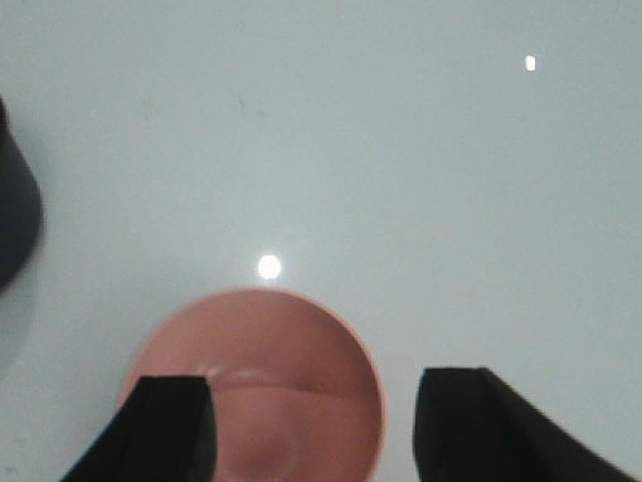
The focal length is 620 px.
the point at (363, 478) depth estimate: 33 cm
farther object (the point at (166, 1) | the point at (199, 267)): the point at (166, 1)
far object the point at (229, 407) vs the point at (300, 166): the point at (300, 166)
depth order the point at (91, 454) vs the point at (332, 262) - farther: the point at (332, 262)
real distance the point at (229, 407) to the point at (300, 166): 20 cm
